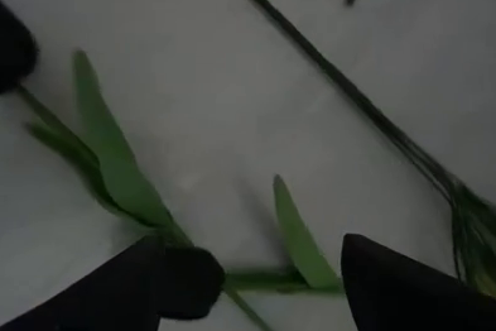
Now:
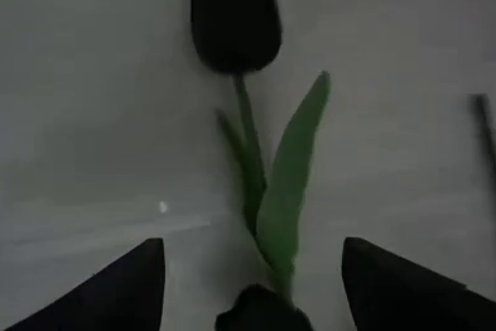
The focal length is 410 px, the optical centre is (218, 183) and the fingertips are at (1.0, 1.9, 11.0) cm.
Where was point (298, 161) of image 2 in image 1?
[106, 125]
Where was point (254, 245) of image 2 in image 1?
[132, 219]
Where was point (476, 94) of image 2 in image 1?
out of view
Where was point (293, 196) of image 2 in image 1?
[122, 161]
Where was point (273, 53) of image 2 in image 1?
[32, 49]
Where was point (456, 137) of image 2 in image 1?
[249, 29]
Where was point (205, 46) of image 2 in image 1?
out of view
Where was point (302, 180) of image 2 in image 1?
[121, 139]
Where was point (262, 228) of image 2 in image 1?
[119, 200]
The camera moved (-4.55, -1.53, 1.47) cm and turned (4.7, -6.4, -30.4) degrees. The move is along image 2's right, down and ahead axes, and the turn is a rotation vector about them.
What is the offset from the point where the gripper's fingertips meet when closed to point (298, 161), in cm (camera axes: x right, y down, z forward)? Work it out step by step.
In image 1: (106, 125)
Lens distortion: small
Without the rotation = (106, 125) rotated by (-4.7, 6.4, 30.4) degrees = (187, 123)
Disparity in x = 187 − 298 = -111 px
Pixels from centre = 187 − 218 = -31 px
Depth = (focal length × move right − pixels from centre × move ahead) ÷ disparity = (410 × (-4.55) − (-31) × 1.47) ÷ (-111) = (-1865.5 − (-45.57)) ÷ (-111) = -1819.93 ÷ (-111) = 16.4 cm
Right of the camera = (x − centre x) × depth ÷ focal length = (298 − 218) × 16.4 ÷ 410 = 3.2 cm
Down from the camera = (y − centre y) × depth ÷ focal length = (161 − 183) × 16.4 ÷ 410 = -0.9 cm
From the fingertips = (right, down, depth) − fingertips = (3.2, -0.9, 16.4) − (1.0, 1.9, 11.0) = (2.2, -2.8, 5.4) cm
Would closing now pinch that exact spot? no
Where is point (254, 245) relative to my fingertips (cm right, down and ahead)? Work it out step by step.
In image 1: (132, 219)
Lens distortion: small
Without the rotation = (132, 219) rotated by (-4.7, 6.4, 30.4) degrees = (162, 214)
Disparity in x = 162 − 254 = -92 px
Pixels from centre = 162 − 218 = -56 px
Depth = (focal length × move right − pixels from centre × move ahead) ÷ disparity = (410 × (-4.55) − (-56) × 1.47) ÷ (-92) = (-1865.5 − (-82.32)) ÷ (-92) = -1783.18 ÷ (-92) = 19.4 cm
Right of the camera = (x − centre x) × depth ÷ focal length = (254 − 218) × 19.4 ÷ 410 = 1.7 cm
Down from the camera = (y − centre y) × depth ÷ focal length = (245 − 183) × 19.4 ÷ 410 = 2.9 cm
From the fingertips = (right, down, depth) − fingertips = (1.7, 2.9, 19.4) − (1.0, 1.9, 11.0) = (0.7, 1.0, 8.4) cm
Would closing now pinch that exact spot? no
